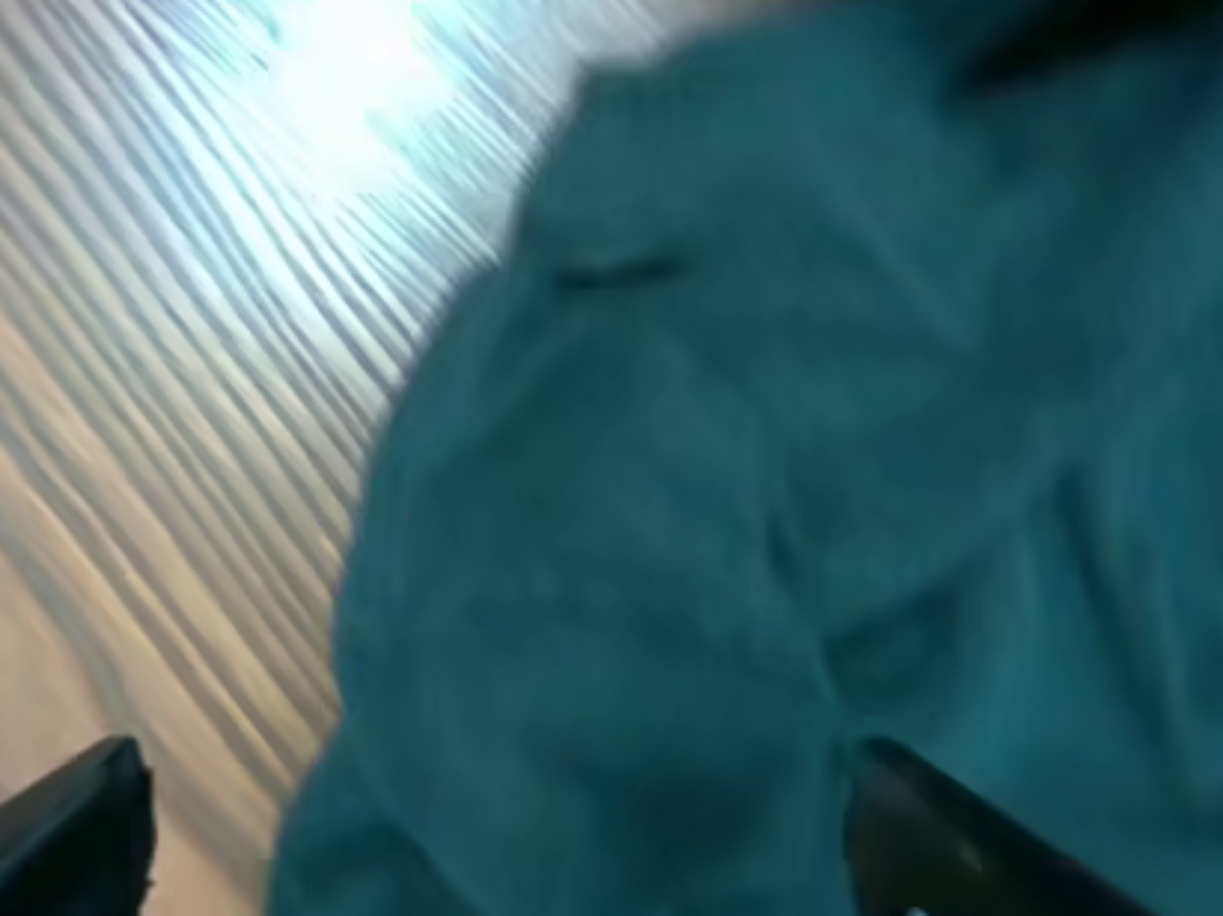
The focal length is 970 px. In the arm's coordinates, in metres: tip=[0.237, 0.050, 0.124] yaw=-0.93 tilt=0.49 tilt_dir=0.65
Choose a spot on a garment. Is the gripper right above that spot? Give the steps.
Garment: at (926, 426)
Going straight down, the gripper lands at: (502, 602)
Offset right in the image ≈ 0.101 m
Offset up in the image ≈ 0.044 m
Image right, in the arm's axes = (cos(yaw), sin(yaw)) = (cos(-0.93), sin(-0.93)) = (0.598, -0.802)
Image up, in the arm's axes = (-sin(yaw), cos(yaw)) = (0.802, 0.598)
Move = offset right · image right + offset up · image up = 0.101 · (0.598, -0.802) + 0.044 · (0.802, 0.598) = (0.096, -0.055) m
Goal = tip + move = (0.237, 0.050) + (0.096, -0.055) = (0.333, -0.005) m
Distance to move = √(0.096² + (-0.055)²) = 0.111 m
Lined up (within 0.02 m)? 0.111 ≥ 0.02, so no
